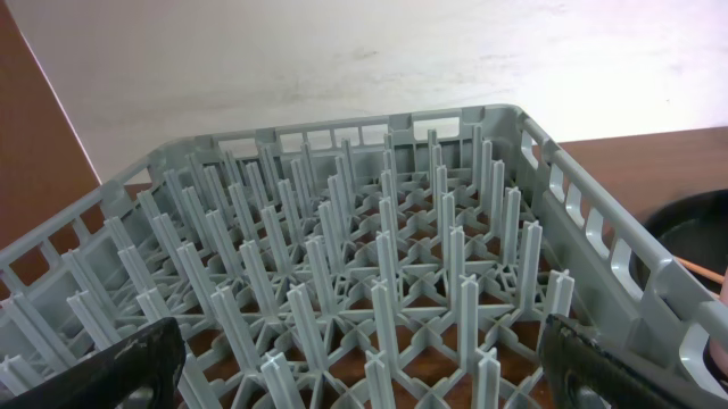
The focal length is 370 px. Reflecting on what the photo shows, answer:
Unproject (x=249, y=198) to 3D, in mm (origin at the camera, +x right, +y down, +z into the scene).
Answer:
(-165, -11, 530)

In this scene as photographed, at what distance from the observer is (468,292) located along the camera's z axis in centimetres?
22.1

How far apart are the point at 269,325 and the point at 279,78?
1.329ft

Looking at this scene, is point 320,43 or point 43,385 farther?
point 320,43

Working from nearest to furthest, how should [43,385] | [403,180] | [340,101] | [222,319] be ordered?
[43,385] < [222,319] < [403,180] < [340,101]

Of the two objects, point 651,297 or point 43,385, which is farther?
point 651,297

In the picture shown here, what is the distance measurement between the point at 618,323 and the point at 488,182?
7.89 inches

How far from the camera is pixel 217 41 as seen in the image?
0.555 m

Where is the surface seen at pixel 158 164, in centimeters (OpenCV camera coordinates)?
(-27.8, -5.6, 49.5)

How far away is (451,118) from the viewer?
491 mm

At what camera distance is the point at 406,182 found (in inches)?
19.85

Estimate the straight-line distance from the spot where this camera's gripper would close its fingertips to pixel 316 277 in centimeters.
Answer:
20.0

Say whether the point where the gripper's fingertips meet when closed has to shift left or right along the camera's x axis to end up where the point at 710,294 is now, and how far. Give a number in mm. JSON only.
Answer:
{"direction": "right", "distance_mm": 168}

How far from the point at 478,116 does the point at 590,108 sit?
22.0 cm

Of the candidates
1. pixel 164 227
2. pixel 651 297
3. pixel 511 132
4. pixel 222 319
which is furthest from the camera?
pixel 511 132

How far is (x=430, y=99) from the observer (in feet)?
1.897

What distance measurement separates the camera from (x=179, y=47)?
1.846 feet

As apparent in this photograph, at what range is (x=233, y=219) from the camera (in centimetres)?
47.7

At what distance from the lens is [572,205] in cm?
31.4

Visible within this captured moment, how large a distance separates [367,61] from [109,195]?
38.5 cm

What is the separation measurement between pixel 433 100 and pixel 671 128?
1.245ft

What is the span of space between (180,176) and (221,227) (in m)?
0.223

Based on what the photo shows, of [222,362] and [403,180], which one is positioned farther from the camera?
[403,180]

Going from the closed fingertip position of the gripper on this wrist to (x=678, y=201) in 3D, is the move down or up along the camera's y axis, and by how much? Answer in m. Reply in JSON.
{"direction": "up", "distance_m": 0.038}

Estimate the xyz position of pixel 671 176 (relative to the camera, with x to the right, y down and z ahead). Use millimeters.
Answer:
(391, -37, 466)

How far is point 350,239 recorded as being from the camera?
0.410 m

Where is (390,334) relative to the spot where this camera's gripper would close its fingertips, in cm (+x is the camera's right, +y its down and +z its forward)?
(1.8, 5.0, 14.5)
